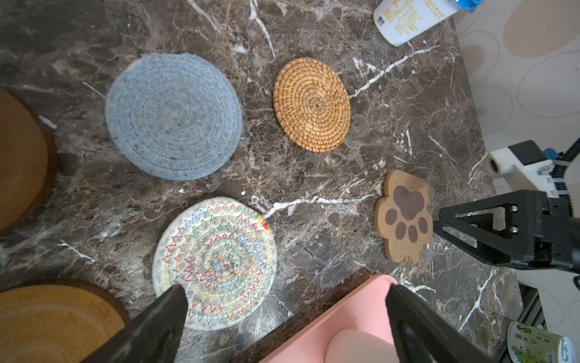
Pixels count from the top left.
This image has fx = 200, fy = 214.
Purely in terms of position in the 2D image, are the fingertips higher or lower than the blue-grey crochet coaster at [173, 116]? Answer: lower
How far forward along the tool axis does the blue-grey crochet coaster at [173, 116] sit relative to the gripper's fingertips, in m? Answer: about 0.118 m
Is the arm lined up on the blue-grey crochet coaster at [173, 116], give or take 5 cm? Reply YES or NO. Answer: NO
